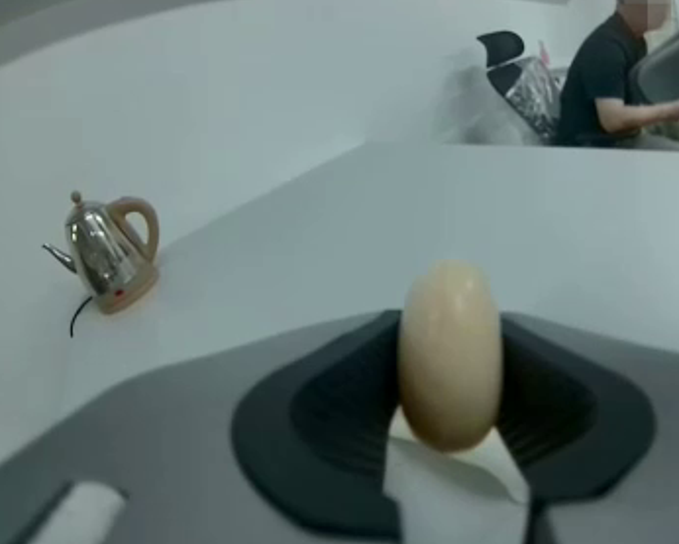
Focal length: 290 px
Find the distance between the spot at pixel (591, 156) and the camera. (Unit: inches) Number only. 15.8
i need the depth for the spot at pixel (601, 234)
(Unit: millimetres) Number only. 276
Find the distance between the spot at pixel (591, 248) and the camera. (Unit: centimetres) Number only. 27.1
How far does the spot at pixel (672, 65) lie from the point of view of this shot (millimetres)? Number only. 56
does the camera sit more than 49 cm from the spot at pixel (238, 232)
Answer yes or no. Yes.
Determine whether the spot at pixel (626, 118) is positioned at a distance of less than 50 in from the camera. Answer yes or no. Yes.
